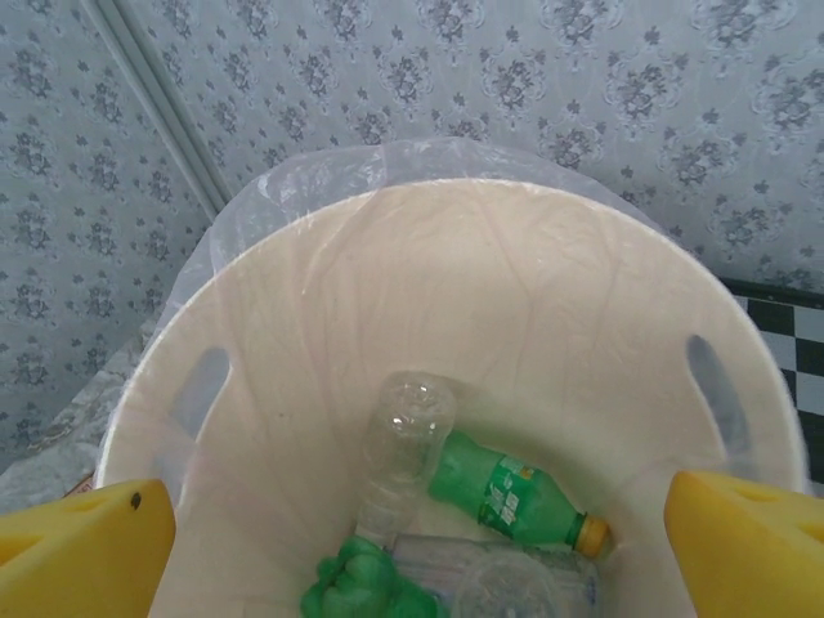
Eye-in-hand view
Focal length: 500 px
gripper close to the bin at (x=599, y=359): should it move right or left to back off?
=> Left.
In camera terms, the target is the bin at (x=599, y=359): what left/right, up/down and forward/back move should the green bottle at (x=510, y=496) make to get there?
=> 38 mm to the right, 117 mm up, 88 mm back.
